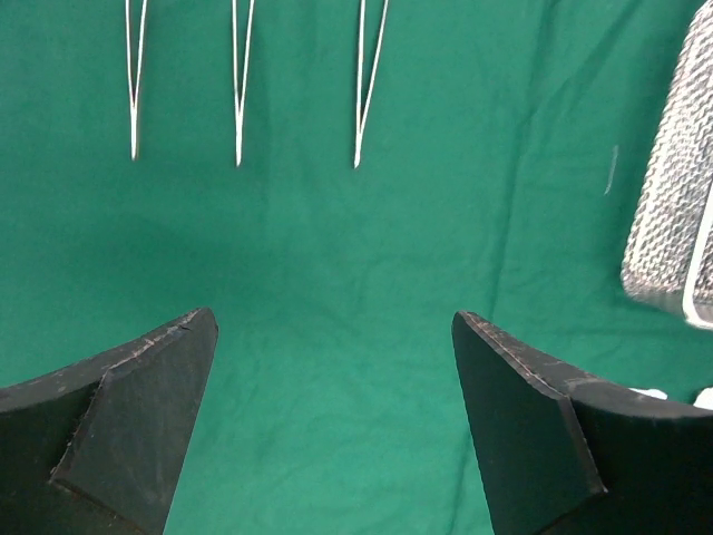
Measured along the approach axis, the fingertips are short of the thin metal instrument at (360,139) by 18 centimetres.
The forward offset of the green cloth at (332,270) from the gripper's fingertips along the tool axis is 12 centimetres.
